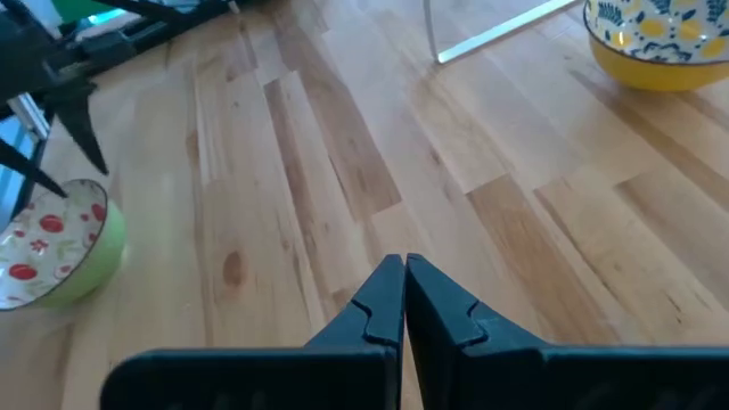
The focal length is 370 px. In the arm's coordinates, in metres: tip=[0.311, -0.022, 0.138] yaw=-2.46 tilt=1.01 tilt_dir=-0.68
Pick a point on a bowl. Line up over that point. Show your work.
Bowl: at (64, 237)
Spot straight below the gripper: (465, 369)
Offset right in the picture ≈ -0.361 m
Offset up in the picture ≈ 0.130 m
Picture right, in the arm's axes = (cos(yaw), sin(yaw)) = (cos(-2.46), sin(-2.46)) = (-0.777, -0.630)
Picture up, in the arm's axes = (-sin(yaw), cos(yaw)) = (0.630, -0.777)
Move = offset right * picture right + offset up * picture up = -0.361 * (-0.777, -0.630) + 0.130 * (0.630, -0.777) = (0.362, 0.126) m
New position = tip + move = (0.311, -0.022) + (0.362, 0.126) = (0.673, 0.104) m
Distance to move = sqrt(0.362^2 + 0.126^2) = 0.383 m
Lined up to begin with (within 0.02 m)? 0.383 >= 0.02, so no
